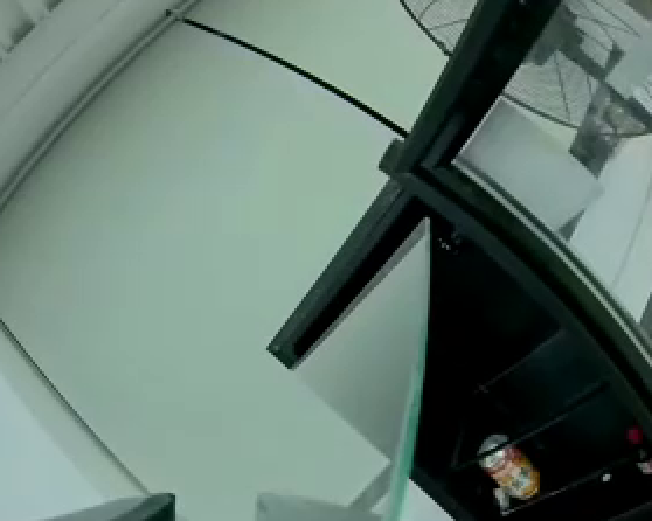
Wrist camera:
Of the point at (279, 150) and the point at (267, 318), the lower depth value goes to the point at (267, 318).
The nearer to the camera, of the point at (106, 24) and the point at (36, 349), is the point at (36, 349).
The point at (1, 15) is at a depth of 1.01 m.
The distance from the point at (106, 24) to the point at (1, 15) is 0.50 m.
The estimated depth of the point at (417, 33) from the camera is 1.65 m.
